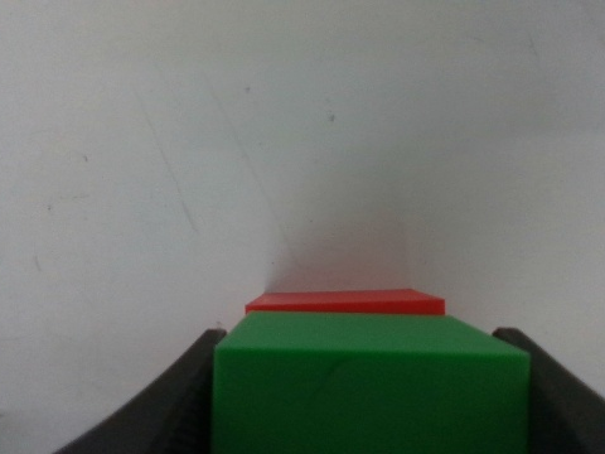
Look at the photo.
**Where in the image do you see a green cube, and how far from the camera (in m)? It may not be in the frame, in which case answer 'not visible'.**
(371,386), 0.084 m

**At which pixel can you see the red cube, and how far away, in m? It may not be in the frame, in which case answer 'not visible'.**
(347,303), 0.166 m

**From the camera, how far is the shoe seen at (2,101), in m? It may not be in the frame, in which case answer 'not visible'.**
not visible

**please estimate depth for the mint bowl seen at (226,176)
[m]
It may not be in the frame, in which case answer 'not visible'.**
not visible

**Distance from camera to the spot at (376,344): does it exceed 0.2 m? Answer yes or no.**
No.

